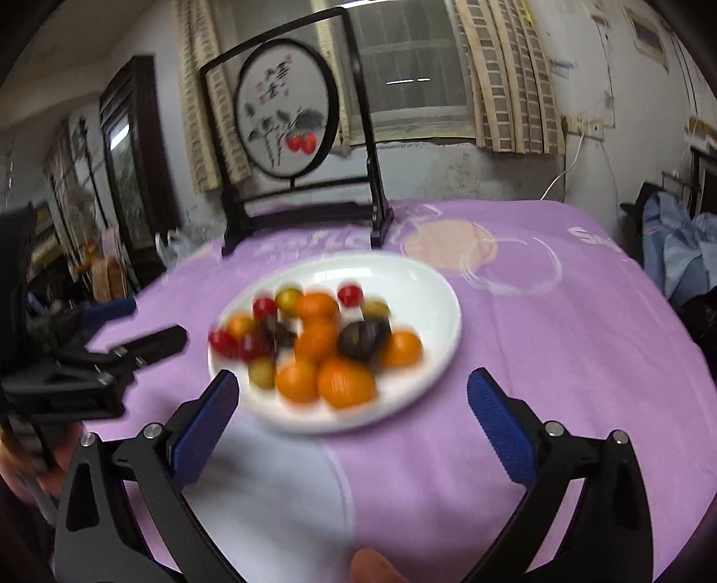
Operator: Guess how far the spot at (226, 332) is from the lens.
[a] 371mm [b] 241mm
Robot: b
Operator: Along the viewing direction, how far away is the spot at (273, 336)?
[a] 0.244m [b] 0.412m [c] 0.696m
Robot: a
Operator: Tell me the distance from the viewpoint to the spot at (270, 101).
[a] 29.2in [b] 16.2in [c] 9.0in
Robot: b
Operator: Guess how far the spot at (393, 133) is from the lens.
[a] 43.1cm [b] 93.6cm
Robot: b
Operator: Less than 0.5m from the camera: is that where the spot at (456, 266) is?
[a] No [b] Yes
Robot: b
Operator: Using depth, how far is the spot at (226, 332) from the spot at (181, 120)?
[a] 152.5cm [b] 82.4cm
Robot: a
